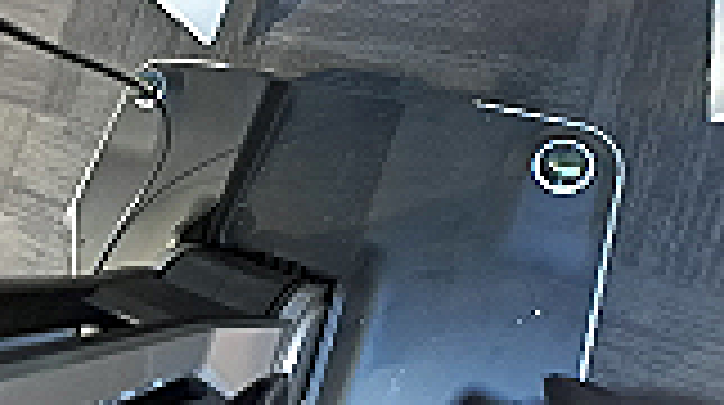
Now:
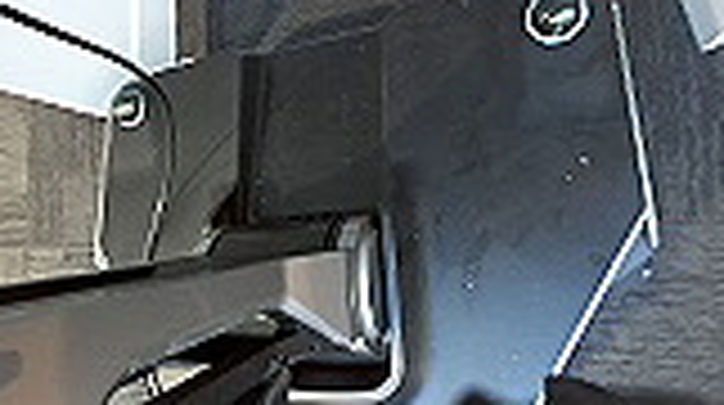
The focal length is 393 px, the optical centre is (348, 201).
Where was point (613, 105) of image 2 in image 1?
[584, 268]
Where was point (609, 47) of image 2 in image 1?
[600, 214]
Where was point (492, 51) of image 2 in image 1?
[494, 174]
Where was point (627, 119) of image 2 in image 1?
[592, 287]
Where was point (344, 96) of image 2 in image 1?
[349, 154]
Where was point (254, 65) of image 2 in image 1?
[278, 91]
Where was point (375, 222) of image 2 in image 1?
[327, 297]
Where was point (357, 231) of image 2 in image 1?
[306, 302]
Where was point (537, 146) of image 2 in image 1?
[502, 280]
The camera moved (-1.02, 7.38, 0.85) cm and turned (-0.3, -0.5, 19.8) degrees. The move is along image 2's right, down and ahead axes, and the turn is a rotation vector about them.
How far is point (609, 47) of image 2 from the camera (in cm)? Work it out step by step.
Match in image 1: (600, 214)
Lens distortion: small
Without the rotation = (600, 214) rotated by (0.3, 0.5, -19.8) degrees = (594, 125)
Shift in y = 125 - 47 = 78 px
Pixels from centre = 125 - 201 = -76 px
Depth = (focal length * move down - pixels from centre * move ahead) / shift = (393 * 7.38 - (-76) * 0.85) / 78 = (2900.34 - (-64.6)) / 78 = 2964.94 / 78 = 38.0 cm
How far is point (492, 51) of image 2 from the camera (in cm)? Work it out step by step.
Match in image 1: (494, 174)
Lens distortion: small
Without the rotation = (494, 174) rotated by (0.3, 0.5, -19.8) degrees = (480, 123)
Shift in y = 123 - 51 = 72 px
Pixels from centre = 123 - 201 = -78 px
Depth = (focal length * move down - pixels from centre * move ahead) / shift = (393 * 7.38 - (-78) * 0.85) / 72 = (2900.34 - (-66.3)) / 72 = 2966.64 / 72 = 41.2 cm
